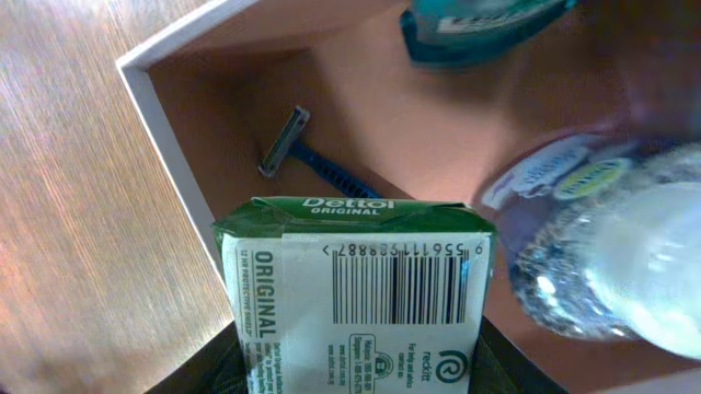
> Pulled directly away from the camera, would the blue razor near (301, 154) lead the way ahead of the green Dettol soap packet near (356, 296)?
Yes
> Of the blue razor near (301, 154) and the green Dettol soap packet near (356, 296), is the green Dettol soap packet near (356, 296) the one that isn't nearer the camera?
No
